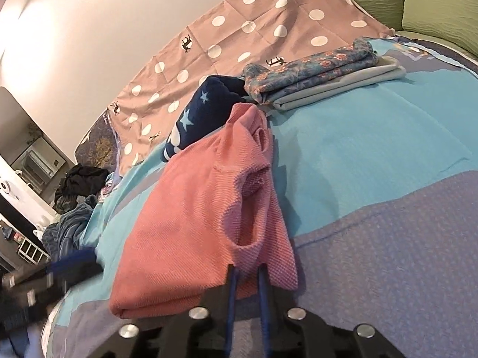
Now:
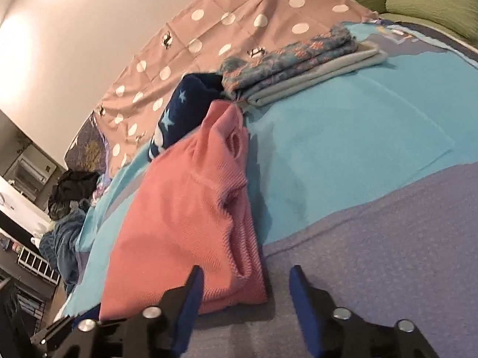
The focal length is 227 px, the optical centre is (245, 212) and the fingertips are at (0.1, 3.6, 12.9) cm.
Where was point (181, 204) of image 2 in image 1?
[204, 194]
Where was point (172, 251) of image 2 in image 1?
[191, 242]
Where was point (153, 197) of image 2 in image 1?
[173, 189]
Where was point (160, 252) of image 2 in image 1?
[178, 243]
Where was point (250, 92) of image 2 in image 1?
[276, 96]
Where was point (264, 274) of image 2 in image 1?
[295, 263]
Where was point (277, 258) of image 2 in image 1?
[308, 249]
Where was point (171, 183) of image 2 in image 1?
[193, 176]
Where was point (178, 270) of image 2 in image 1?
[197, 261]
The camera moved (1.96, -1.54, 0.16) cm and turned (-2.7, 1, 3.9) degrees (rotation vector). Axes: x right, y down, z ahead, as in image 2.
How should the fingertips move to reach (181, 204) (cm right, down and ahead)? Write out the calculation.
Match in image 1: (204, 194)
Lens distortion: small
With the camera's turn undone = (204, 194) rotated by (2.7, -1, -3.9) degrees = (198, 186)
Shift in y = 186 - 204 = -18 px
Pixels from centre = 186 - 212 = -26 px
Depth = (focal length × move down - pixels from centre × move ahead) / shift = (227 × (-1.54) - (-26) × 0.16) / (-18) = (-349.58 - (-4.16)) / (-18) = -345.42 / (-18) = 19.2 cm
Right of the camera ≈ -5.5 cm
Down from the camera ≈ -0.8 cm
From the fingertips = (right, down, depth) - fingertips = (-5.5, -0.8, 19.2) - (0.1, 3.6, 12.9) = (-5.6, -4.4, 6.3) cm
Between the fingers? no
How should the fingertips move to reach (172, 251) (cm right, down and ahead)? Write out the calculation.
Match in image 1: (191, 242)
Lens distortion: too large to triangulate
Estimated depth ≈ 17.1 cm
Right of the camera ≈ -5.8 cm
Down from the camera ≈ 3.1 cm
From the fingertips = (right, down, depth) - fingertips = (-5.8, 3.1, 17.1) - (0.1, 3.6, 12.9) = (-5.9, -0.5, 4.2) cm
Between the fingers? no
